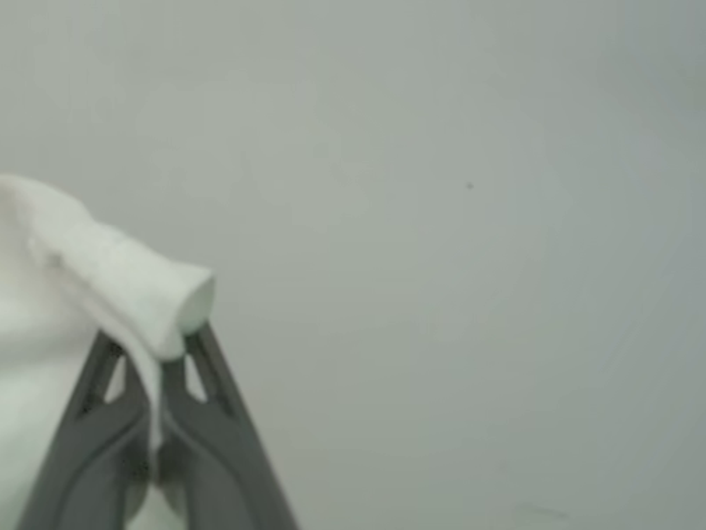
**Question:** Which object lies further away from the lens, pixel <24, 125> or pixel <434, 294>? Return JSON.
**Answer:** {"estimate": "pixel <434, 294>"}

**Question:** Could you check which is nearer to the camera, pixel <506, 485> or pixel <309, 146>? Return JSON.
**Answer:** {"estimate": "pixel <309, 146>"}

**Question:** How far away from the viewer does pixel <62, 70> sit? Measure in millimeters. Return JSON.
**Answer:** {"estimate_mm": 375}

